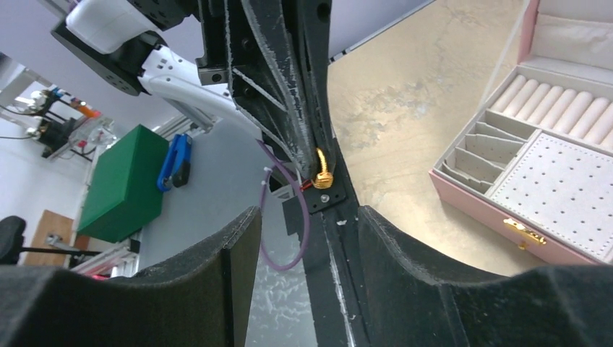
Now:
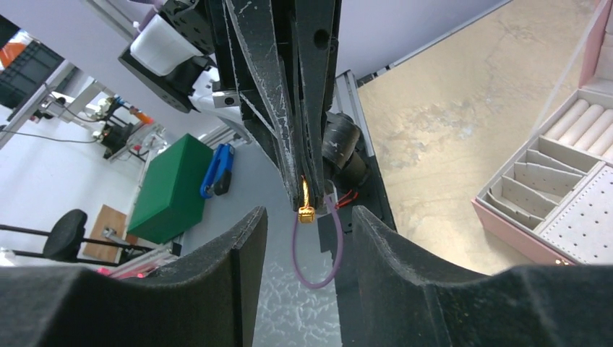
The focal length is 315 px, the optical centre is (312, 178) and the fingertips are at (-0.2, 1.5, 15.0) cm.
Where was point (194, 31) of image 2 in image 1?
[152, 2]
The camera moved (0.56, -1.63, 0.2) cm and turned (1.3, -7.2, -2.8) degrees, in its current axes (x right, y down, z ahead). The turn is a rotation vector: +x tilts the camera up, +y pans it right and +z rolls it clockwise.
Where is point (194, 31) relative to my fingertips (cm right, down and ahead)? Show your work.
Same point in image 1: (152, 2)
Lens distortion: too large to triangulate
Estimated depth ≈ 27.6 cm
Right of the camera = (x - centre x) × depth / focal length = (194 - 312) × 27.6 / 315 = -10.3 cm
Down from the camera = (y - centre y) × depth / focal length = (31 - 178) × 27.6 / 315 = -12.9 cm
From the fingertips = (right, down, depth) - fingertips = (-10.3, -12.9, 27.6) - (-0.2, 1.5, 15.0) = (-10.1, -14.4, 12.6) cm
If I closed now, would that point be between the fingertips? no
